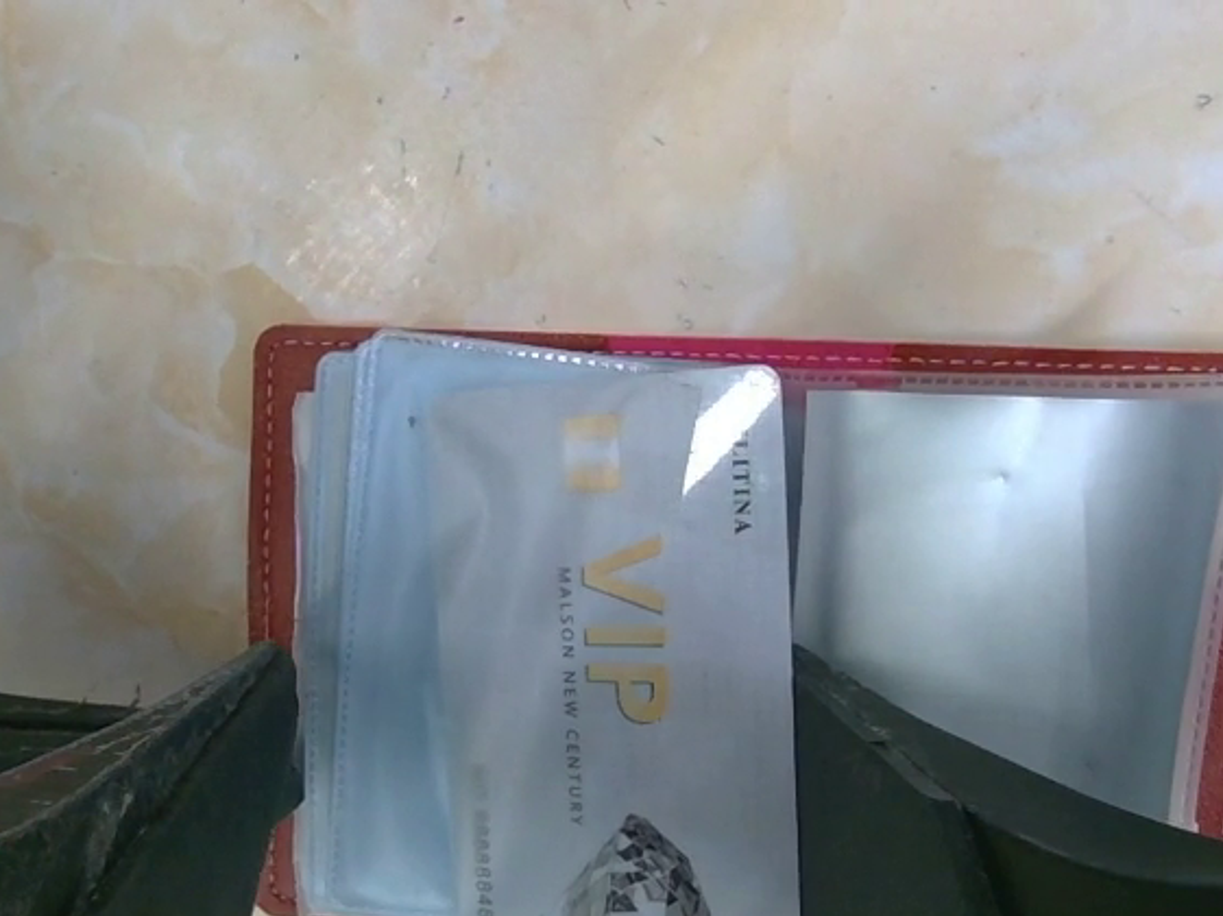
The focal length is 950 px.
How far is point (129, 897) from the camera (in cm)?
9.0
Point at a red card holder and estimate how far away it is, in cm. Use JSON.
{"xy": [853, 365], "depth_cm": 14.7}
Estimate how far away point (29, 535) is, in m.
0.17
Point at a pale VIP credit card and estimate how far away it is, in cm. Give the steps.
Position in the image: (604, 480)
Endpoints: (444, 687), (790, 673)
Span in pixels = √((790 - 444)² + (687 - 673)²) = 346 px
Actual span ≈ 5.1 cm
Depth = focal length × actual span / span in pixels = 950 × 5.1 / 346 = 14.0 cm
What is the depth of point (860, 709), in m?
0.11
